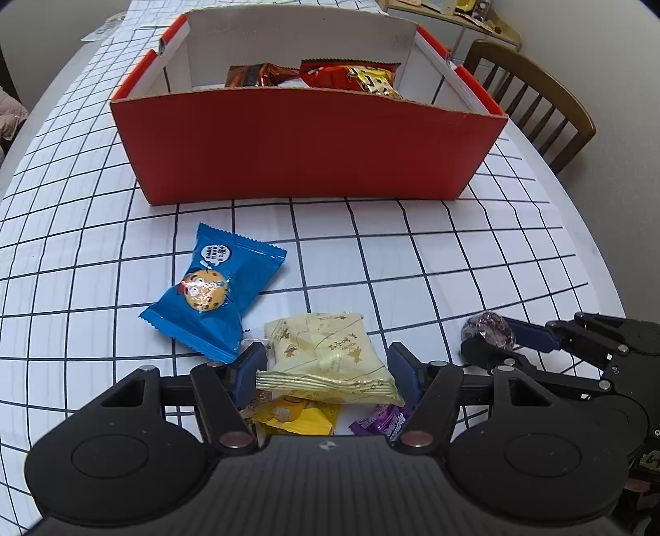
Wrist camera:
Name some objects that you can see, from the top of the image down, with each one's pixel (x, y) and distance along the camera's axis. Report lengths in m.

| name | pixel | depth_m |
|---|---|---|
| brown wooden chair | [514, 64] | 0.627 |
| red snack packet | [267, 74] | 0.248 |
| red snack packet | [377, 78] | 0.219 |
| red cardboard box | [185, 136] | 0.171 |
| blue cookie packet | [227, 271] | 0.180 |
| yellow candy wrapper | [328, 358] | 0.144 |
| yellow candy wrapper | [292, 415] | 0.143 |
| purple candy wrapper | [388, 420] | 0.175 |

